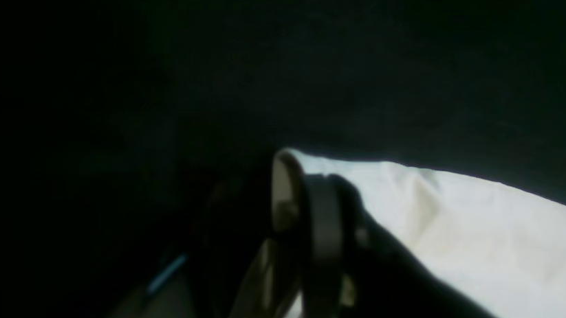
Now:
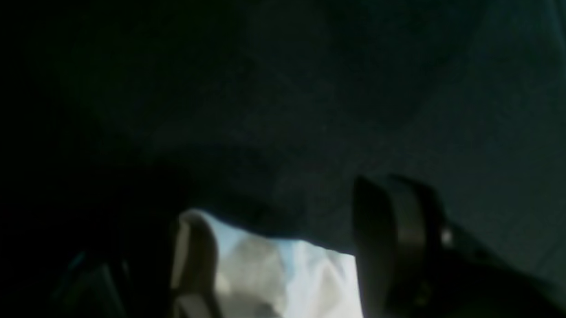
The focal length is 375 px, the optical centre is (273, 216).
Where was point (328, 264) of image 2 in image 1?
[418, 178]
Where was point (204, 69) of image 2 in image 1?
[278, 44]
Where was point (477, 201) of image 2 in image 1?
out of view
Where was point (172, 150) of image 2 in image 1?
[267, 108]
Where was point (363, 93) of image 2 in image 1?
[425, 23]
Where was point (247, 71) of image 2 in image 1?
[312, 35]
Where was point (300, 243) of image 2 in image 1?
[384, 163]
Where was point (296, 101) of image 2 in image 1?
[360, 48]
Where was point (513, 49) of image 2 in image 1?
out of view
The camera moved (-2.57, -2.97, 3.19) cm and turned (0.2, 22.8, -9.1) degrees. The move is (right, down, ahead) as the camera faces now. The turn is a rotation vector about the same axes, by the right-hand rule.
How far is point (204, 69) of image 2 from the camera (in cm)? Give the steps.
In image 1: (278, 44)
Lens distortion: small
Without the rotation = (278, 44) rotated by (-0.2, -22.8, 9.1) degrees = (152, 26)
Disparity in x = 152 − 204 = -52 px
Pixels from centre = 152 − 273 = -121 px
Depth = (focal length × move right − pixels from centre × move ahead) ÷ disparity = (375 × (-2.57) − (-121) × 3.19) ÷ (-52) = (-963.75 − (-385.99)) ÷ (-52) = -577.76 ÷ (-52) = 11.1 cm
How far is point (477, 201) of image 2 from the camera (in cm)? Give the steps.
In image 1: out of view, so can't triangulate
Depth by eye ≈ 22.7 cm
